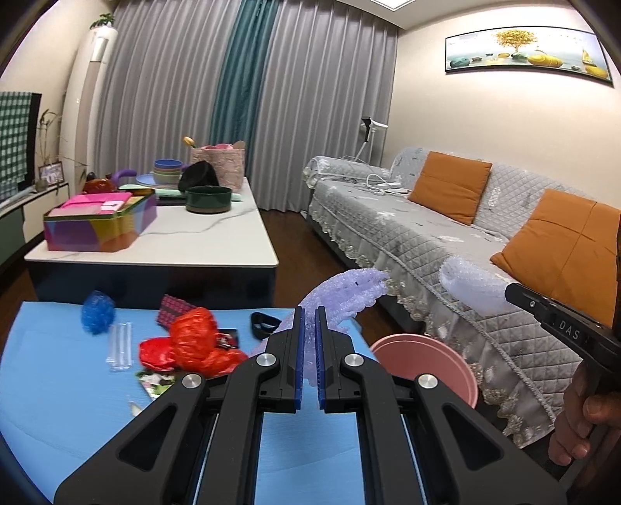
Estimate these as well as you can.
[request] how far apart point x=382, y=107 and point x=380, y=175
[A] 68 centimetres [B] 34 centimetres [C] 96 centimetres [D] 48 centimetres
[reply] [C] 96 centimetres
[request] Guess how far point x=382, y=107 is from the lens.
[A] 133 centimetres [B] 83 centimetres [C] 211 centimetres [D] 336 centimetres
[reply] [C] 211 centimetres
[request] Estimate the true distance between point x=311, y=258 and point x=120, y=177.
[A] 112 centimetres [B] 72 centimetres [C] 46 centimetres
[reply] [A] 112 centimetres
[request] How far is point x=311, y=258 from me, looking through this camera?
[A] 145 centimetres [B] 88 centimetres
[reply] [A] 145 centimetres
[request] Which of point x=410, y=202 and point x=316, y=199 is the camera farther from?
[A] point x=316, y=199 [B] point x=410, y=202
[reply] [A] point x=316, y=199
